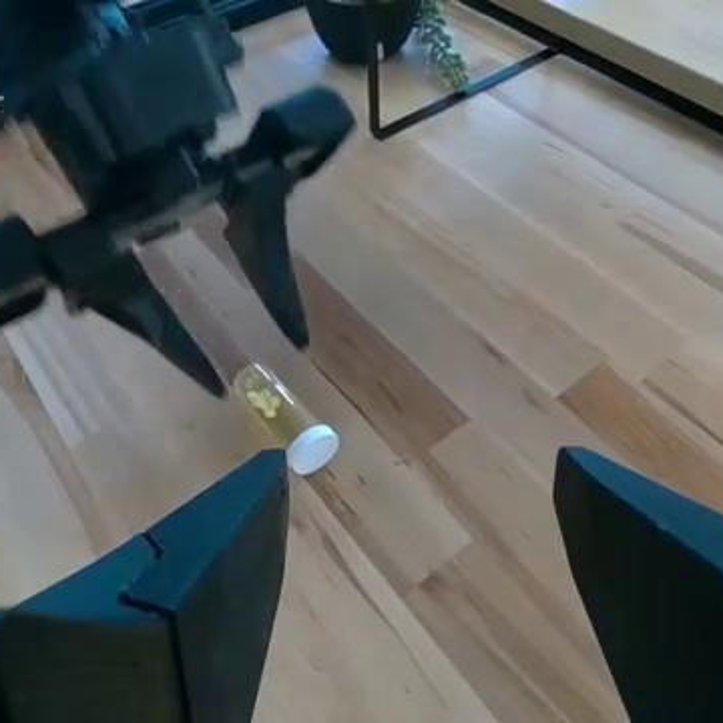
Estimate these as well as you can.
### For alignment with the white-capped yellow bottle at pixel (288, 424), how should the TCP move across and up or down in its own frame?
0.054 m to the left, 0.095 m down

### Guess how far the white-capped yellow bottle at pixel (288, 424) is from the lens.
0.341 m

